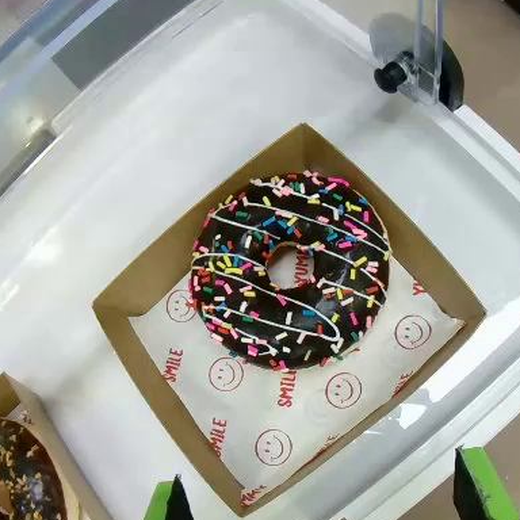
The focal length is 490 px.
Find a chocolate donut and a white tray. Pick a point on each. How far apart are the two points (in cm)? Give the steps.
Chocolate donut: pixel (294, 328), depth ≈ 20.8 cm
White tray: pixel (2, 298), depth ≈ 28.1 cm
Gap across the image ≈ 19.5 cm
Depth gap = 28.1 - 20.8 = 7.3 cm
Distance = √(gap across the image² + depth gap²) = √(19.5² + 7.3²) = 20.8 cm
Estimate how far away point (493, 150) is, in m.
0.220
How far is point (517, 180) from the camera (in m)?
0.219
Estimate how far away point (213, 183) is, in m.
0.266
